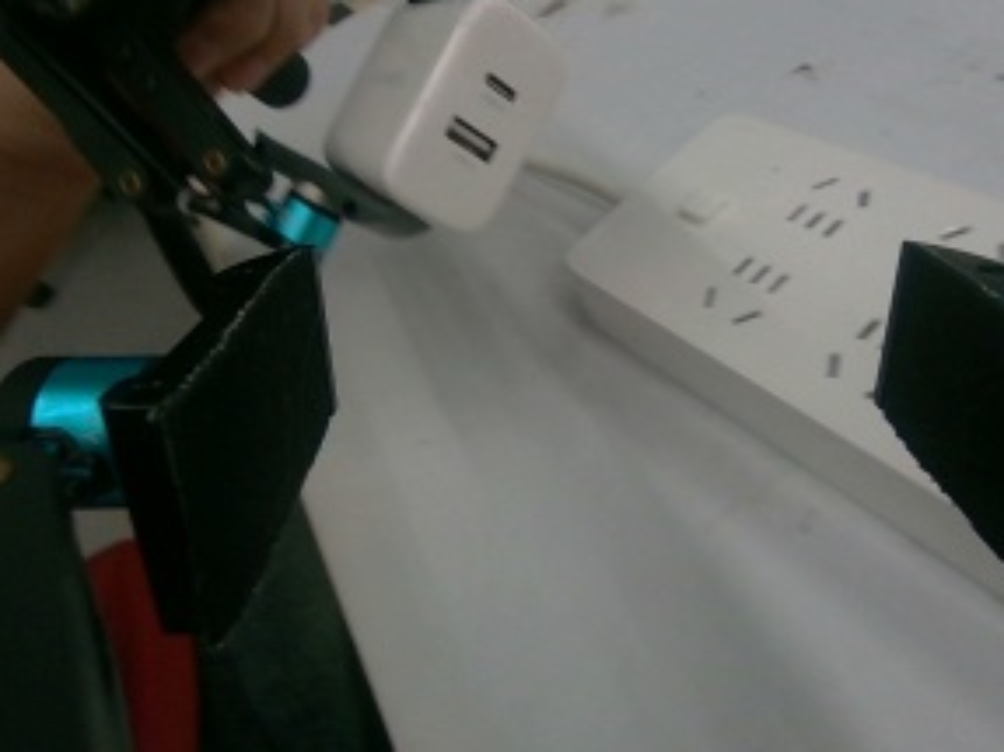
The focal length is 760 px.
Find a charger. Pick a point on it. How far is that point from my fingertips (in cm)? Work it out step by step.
Where the fingertips would meet: pixel (604, 375), depth ≈ 11.2 cm
Charger: pixel (442, 106), depth ≈ 16.4 cm
Forward = object depth − fingertip depth = 16.4 − 11.2 = 5.2 cm
Right of the fingertips ≈ -3.1 cm
Down from the fingertips ≈ -5.5 cm
Straight-line distance = √(forward² + right² + down²) = √(5.2² + (-3.1)² + (-5.5)²) = 8.2 cm
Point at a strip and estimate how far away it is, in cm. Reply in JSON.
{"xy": [855, 316], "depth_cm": 20.3}
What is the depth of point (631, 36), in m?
0.384
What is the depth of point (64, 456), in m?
0.077
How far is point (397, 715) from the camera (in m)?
0.207
